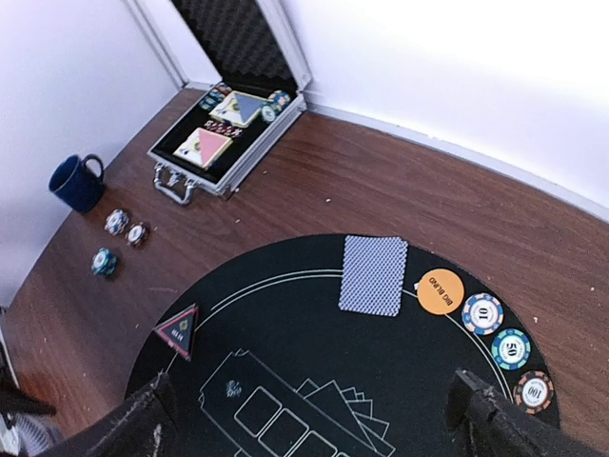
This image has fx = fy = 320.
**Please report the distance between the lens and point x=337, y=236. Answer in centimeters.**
The depth is 37.2 centimeters.

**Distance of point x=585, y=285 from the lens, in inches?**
About 10.3 inches.

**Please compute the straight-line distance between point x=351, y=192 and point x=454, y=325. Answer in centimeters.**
I get 20.2 centimeters.

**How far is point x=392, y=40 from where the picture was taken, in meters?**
0.329 meters, roughly.

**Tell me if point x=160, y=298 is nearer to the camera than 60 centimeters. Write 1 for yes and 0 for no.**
1

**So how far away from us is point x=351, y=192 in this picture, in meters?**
Roughly 0.402 meters.

